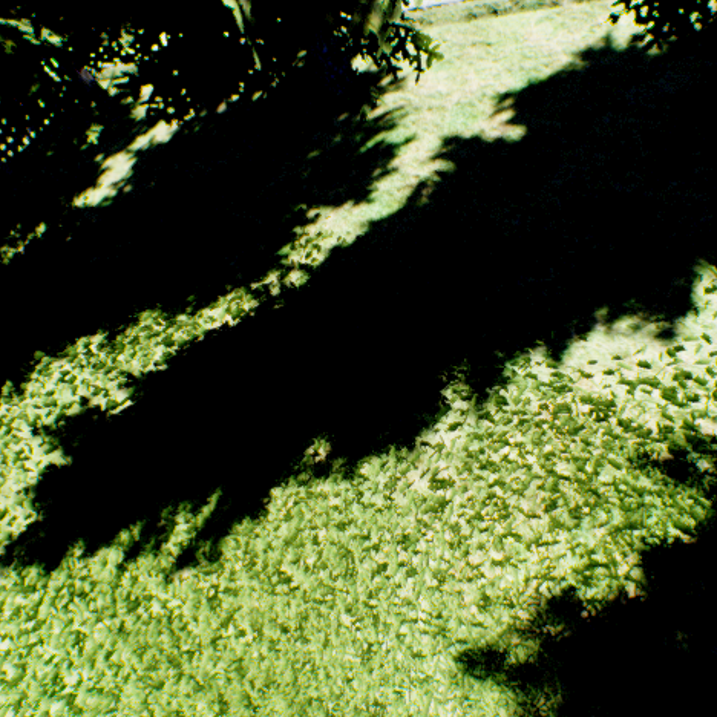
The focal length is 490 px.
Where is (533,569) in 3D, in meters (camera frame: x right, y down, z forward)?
(1.16, 1.38, 3.12)

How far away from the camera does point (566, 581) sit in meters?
3.01

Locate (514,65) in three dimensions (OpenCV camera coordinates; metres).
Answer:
(2.04, -3.80, 6.24)

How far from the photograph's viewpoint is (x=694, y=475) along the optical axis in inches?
117

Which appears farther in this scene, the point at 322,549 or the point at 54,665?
the point at 54,665

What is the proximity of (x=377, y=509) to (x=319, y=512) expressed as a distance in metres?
0.49

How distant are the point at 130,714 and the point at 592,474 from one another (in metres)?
3.61

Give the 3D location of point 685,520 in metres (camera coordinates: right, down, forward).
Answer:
(1.97, 0.97, 2.79)

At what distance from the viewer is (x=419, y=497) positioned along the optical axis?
3658 mm

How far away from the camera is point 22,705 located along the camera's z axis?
12.7 feet

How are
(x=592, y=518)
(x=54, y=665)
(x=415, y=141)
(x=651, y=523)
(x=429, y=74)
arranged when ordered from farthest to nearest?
(x=429, y=74) > (x=415, y=141) > (x=54, y=665) > (x=592, y=518) > (x=651, y=523)

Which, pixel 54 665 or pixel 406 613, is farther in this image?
pixel 54 665

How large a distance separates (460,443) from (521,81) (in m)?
4.88

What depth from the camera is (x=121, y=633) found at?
12.7 ft

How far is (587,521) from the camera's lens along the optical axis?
3.12m

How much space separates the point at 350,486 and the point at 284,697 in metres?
1.45

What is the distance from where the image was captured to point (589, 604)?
9.46 feet

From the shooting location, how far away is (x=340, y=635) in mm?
3318

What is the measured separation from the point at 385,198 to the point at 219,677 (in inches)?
200

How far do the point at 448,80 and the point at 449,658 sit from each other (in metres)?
6.78

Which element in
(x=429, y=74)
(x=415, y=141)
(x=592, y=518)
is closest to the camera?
(x=592, y=518)

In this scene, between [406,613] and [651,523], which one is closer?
[651,523]

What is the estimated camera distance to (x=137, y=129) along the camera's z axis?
388 inches
